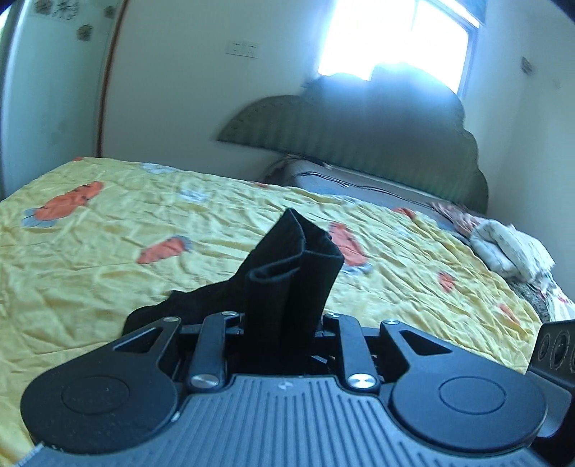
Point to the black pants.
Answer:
(291, 265)

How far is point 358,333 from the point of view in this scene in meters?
0.085

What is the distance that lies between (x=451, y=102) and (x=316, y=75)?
0.942m

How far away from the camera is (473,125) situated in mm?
1476

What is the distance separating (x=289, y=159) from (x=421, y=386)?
1.392 metres

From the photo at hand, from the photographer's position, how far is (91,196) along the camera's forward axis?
0.448 m

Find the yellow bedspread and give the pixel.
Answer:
(107, 258)

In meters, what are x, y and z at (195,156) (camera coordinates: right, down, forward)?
(-0.492, -0.475, 1.391)

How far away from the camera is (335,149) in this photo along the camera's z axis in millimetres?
1447

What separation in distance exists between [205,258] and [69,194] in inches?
13.93

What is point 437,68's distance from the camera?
132.3 cm

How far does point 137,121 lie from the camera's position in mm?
1238

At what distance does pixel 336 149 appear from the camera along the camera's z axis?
1447 mm

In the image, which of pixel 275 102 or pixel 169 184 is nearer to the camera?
pixel 169 184

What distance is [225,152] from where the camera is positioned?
1.400 metres

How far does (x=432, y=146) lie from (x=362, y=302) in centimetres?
156.3

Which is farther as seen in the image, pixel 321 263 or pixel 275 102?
pixel 275 102

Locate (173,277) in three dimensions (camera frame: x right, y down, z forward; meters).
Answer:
(-0.150, 0.048, 0.343)

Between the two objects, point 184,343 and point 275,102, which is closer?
point 184,343
